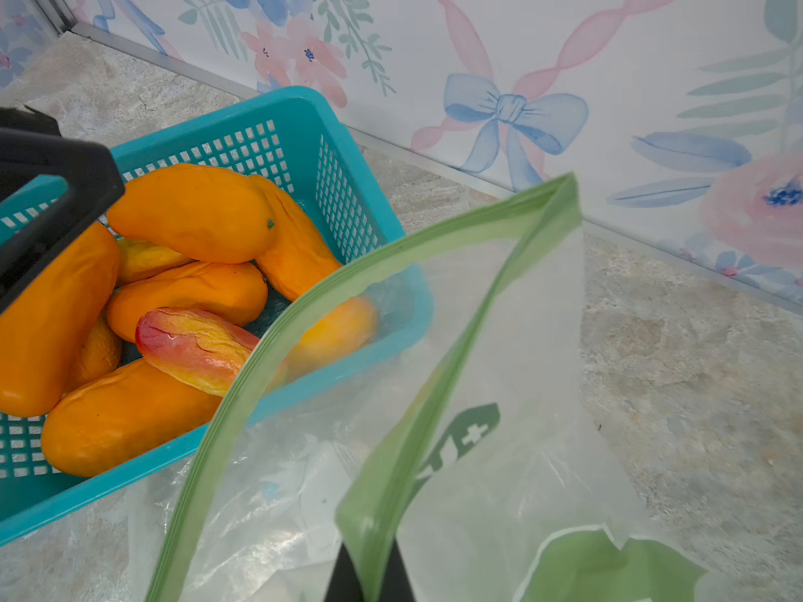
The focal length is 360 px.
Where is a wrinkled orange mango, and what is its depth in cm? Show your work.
Location: (197, 209)
Opposite edges: (180, 252), (208, 166)
Size in pixels = √((208 - 180)² + (252 - 166)²) = 90 px
Physical size ≈ 7.1 cm
Depth = focal length × physical size / size in pixels = 360 × 7.1 / 90 = 28.4 cm
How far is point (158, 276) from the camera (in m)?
0.341
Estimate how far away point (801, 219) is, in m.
0.339
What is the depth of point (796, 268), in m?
0.375
